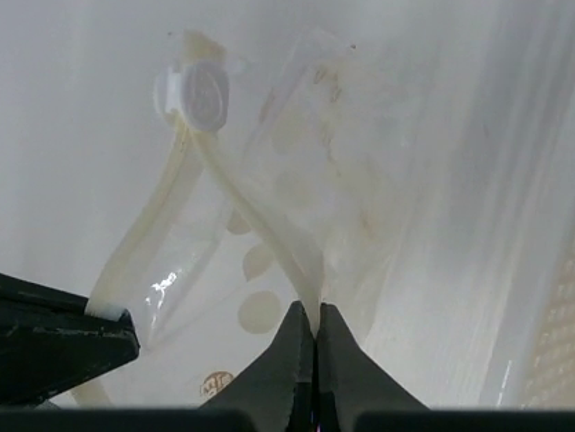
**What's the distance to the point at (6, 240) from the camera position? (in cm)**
Maybe 52.8 cm.

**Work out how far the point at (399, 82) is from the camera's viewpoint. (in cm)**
About 32.8 cm from the camera.

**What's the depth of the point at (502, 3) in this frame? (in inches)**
Looks like 11.7 in.

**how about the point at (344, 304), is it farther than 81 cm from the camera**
No.

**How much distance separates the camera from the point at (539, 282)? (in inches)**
It's roughly 11.3 in from the lens.

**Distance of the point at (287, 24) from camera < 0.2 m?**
No.

